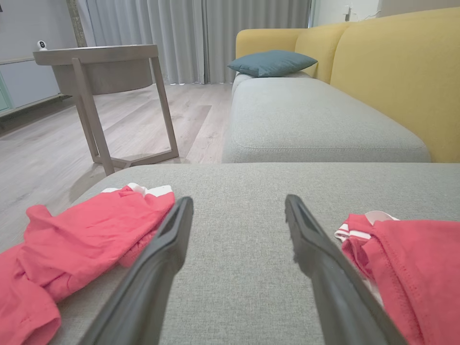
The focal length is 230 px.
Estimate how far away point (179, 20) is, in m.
3.182
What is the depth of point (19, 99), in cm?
182.7
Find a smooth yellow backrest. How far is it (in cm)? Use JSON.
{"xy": [442, 66], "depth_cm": 62.2}
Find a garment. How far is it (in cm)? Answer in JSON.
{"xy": [455, 271], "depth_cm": 17.3}
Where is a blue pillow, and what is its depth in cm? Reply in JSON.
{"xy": [274, 63], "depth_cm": 157.1}
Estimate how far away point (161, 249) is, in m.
0.073
